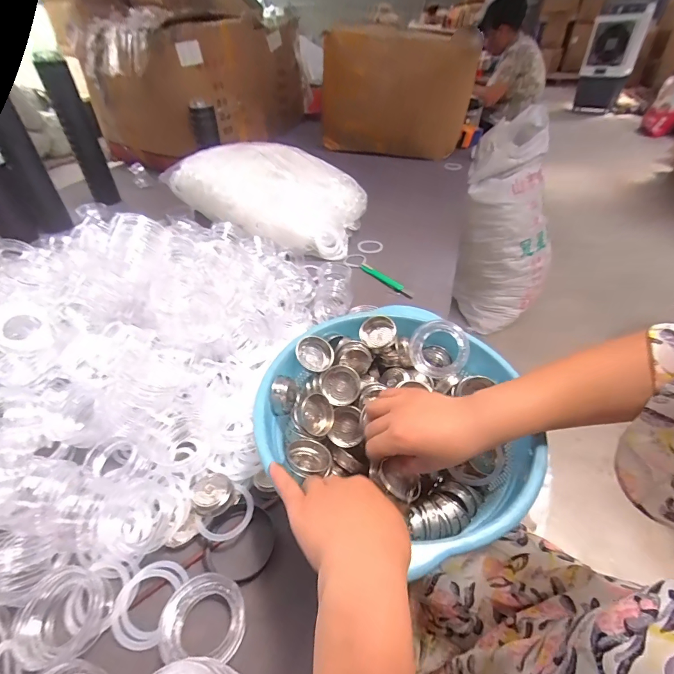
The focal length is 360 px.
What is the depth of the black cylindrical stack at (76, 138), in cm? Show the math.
Edges: (45, 52), (112, 205)
Actual size ≈ 43.3 cm
Size in pixels = √((112 - 45)² + (205 - 52)²) = 167 px
Distance from the camera = focal length × actual size / size in pixels = 360 × 43.3 / 167 = 93.3 cm
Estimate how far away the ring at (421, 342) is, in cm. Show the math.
Edges: (408, 349), (469, 349)
Actual size ≈ 7.5 cm
Size in pixels = 469 - 408 = 61 px
Distance from the camera = focal length × actual size / size in pixels = 360 × 7.5 / 61 = 44.3 cm
